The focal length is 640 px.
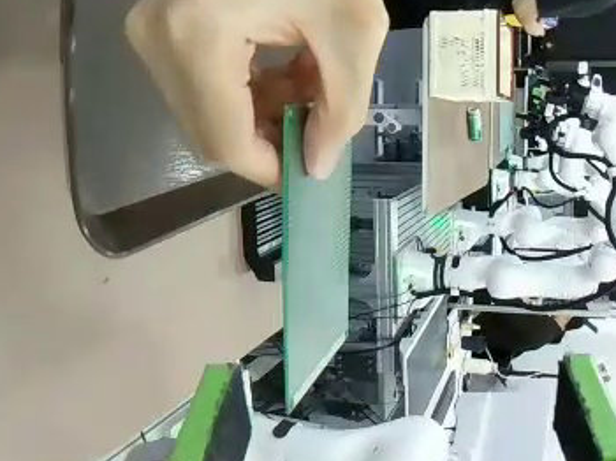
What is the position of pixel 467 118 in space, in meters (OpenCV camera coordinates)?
(0.588, -0.414, 2.279)

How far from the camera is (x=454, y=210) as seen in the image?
275.3cm

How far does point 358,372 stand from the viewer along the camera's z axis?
2110 millimetres

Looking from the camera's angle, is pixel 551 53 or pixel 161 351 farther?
pixel 551 53

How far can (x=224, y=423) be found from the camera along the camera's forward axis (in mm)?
133

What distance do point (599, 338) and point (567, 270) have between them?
410.9cm

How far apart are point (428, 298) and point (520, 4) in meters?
1.05

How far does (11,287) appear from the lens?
522 millimetres

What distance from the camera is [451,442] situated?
7.507 ft

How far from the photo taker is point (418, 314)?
2.16 m

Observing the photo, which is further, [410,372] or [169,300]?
[410,372]

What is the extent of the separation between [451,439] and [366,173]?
3.600ft

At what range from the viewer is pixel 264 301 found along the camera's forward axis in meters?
0.95

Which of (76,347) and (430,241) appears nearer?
(76,347)

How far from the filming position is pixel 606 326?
5.66m

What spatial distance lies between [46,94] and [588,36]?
5833 millimetres

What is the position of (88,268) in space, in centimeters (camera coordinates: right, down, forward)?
(-22.1, 4.0, 61.3)

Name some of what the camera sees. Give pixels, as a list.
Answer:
- PCB [314, 261]
